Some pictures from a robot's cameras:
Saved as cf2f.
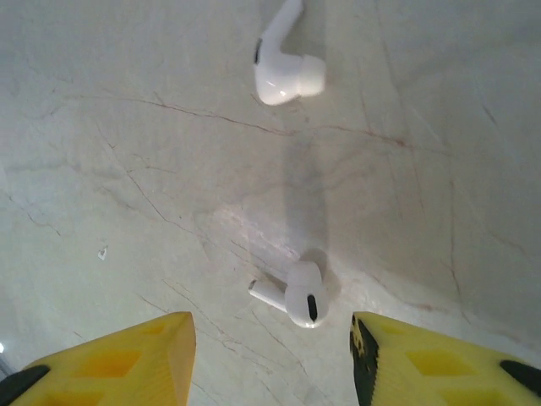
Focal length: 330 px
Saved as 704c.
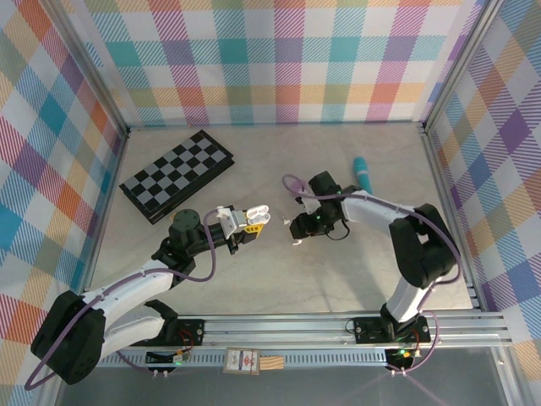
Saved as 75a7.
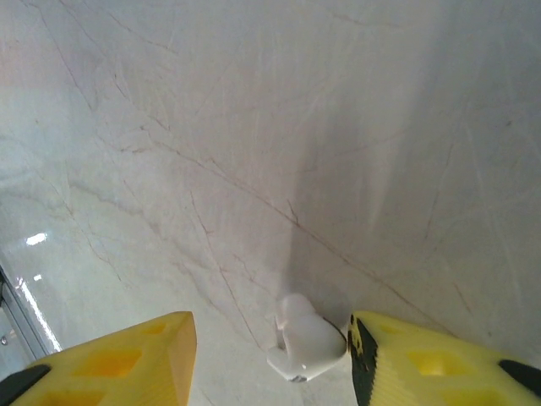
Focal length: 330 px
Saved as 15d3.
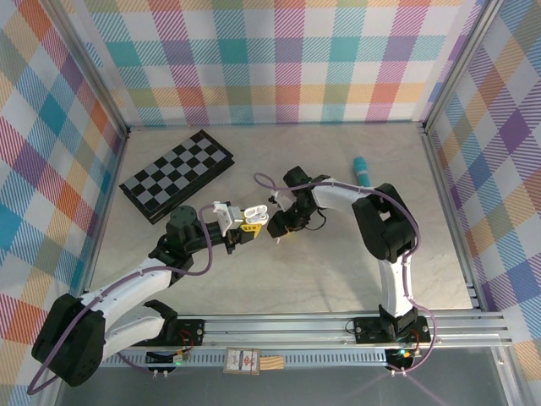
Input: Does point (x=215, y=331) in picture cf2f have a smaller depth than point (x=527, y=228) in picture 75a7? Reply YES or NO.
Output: NO
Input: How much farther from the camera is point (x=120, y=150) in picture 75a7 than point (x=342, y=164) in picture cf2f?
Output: 3.3 cm
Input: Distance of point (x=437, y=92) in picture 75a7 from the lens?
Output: ~6.9 cm
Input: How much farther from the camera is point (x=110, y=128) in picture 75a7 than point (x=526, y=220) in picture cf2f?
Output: 5.3 cm
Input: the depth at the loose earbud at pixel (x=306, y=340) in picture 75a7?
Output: ~9.9 cm
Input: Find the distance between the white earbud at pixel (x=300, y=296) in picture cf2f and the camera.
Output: ~11.7 cm
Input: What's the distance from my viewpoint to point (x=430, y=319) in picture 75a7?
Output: ~8.1 cm
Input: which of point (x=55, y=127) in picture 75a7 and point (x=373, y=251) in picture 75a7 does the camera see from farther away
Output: point (x=55, y=127) in picture 75a7
